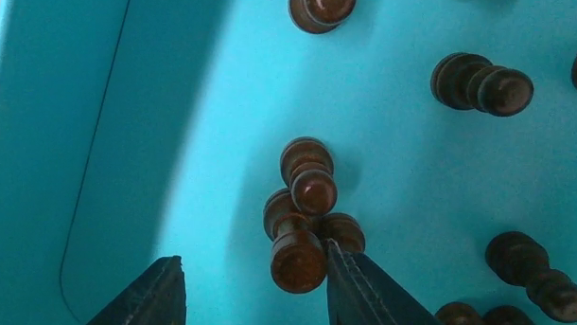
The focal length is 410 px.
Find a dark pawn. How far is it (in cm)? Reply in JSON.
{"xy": [473, 84], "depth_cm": 9.7}
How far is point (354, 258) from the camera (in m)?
0.09
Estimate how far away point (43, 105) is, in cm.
8.3
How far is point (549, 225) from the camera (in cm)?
12.3
